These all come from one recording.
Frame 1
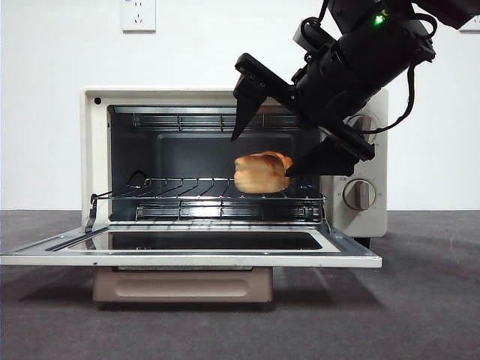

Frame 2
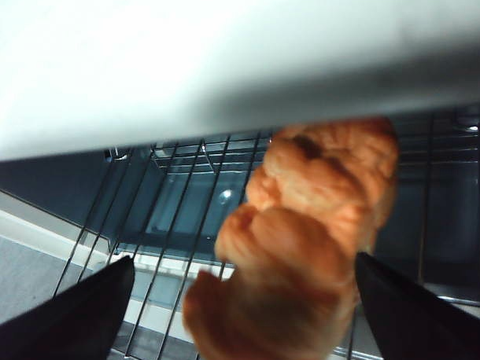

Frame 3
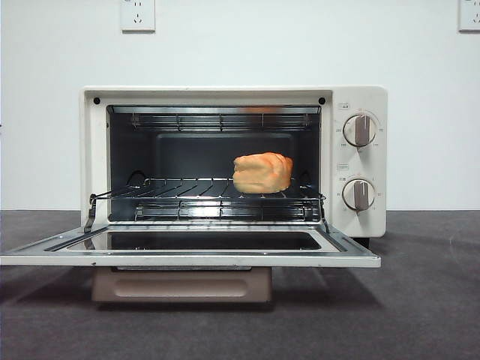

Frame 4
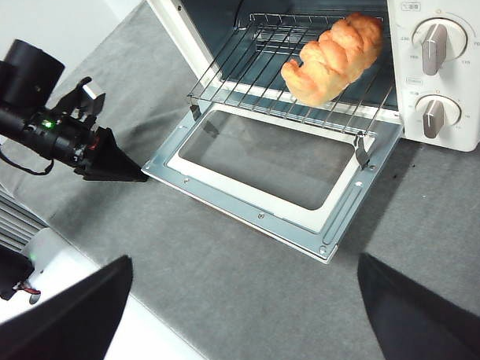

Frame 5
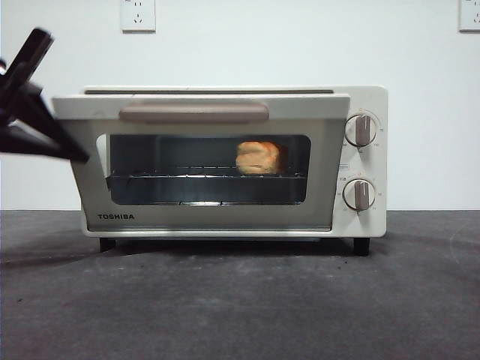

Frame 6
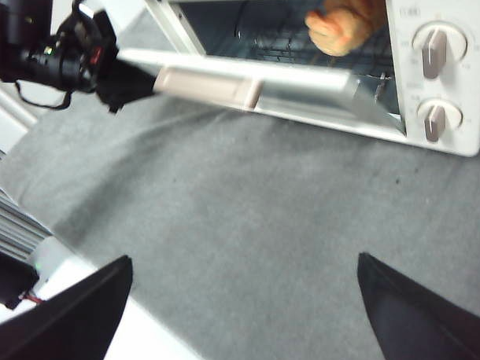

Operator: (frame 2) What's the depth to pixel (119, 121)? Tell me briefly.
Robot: 6.8 centimeters.
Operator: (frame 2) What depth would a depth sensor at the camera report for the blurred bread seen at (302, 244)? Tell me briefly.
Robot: That's 12.0 centimeters.
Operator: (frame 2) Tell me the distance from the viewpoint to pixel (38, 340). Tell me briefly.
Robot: Close to 7.5 centimeters.
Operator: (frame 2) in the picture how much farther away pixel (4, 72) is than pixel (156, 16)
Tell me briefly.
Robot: That's about 3.1 centimeters.
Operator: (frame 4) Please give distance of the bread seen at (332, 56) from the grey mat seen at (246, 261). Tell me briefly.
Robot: About 23.0 centimeters, straight-line.
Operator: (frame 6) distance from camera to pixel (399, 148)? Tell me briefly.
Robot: Around 39.8 centimeters.
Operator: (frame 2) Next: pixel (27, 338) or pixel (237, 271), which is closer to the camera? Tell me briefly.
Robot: Closer: pixel (27, 338)
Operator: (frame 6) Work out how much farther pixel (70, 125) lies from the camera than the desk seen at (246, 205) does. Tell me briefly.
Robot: Just about 29.4 centimeters.
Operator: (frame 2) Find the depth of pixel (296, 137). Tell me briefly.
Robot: The camera is 13.7 centimeters from pixel (296, 137).
